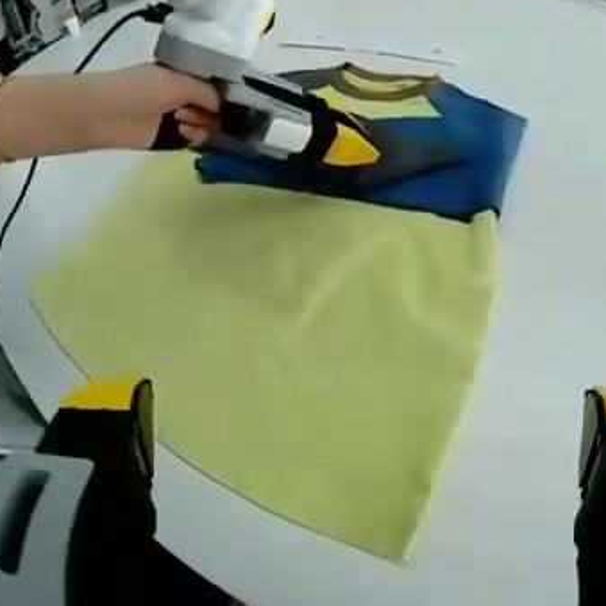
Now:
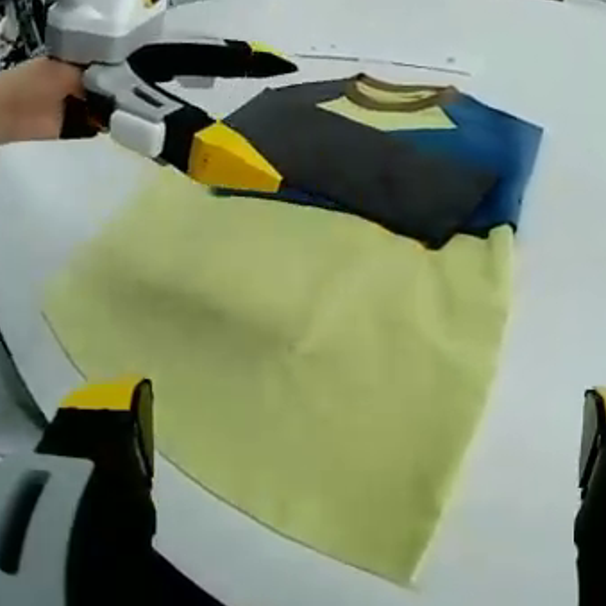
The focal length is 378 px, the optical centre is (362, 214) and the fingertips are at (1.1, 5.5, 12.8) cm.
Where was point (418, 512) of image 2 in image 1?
[409, 490]
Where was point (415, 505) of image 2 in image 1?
[406, 482]
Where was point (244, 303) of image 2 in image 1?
[236, 286]
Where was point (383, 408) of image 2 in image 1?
[373, 388]
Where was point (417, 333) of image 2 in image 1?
[405, 316]
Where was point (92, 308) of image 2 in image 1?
[83, 296]
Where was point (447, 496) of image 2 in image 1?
[437, 472]
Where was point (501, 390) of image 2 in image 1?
[487, 370]
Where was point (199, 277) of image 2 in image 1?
[191, 262]
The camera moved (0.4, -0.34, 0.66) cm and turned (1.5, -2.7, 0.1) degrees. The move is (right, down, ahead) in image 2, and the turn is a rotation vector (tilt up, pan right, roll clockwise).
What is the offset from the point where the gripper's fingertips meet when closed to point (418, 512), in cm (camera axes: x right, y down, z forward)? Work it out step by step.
Match in image 1: (409, 490)
Lens distortion: too large to triangulate
Depth ≈ 14.1 cm
Right of the camera ≈ 2.7 cm
Down from the camera ≈ 14.6 cm
Offset = (right, down, depth) − fingertips = (2.7, 14.6, 14.1) − (1.1, 5.5, 12.8) = (1.6, 9.1, 1.3) cm
Between the fingers? no
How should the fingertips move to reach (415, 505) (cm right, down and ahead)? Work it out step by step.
Match in image 1: (406, 482)
Lens distortion: too large to triangulate
Depth ≈ 14.4 cm
Right of the camera ≈ 2.6 cm
Down from the camera ≈ 14.3 cm
Offset = (right, down, depth) − fingertips = (2.6, 14.3, 14.4) − (1.1, 5.5, 12.8) = (1.5, 8.8, 1.6) cm
Between the fingers? no
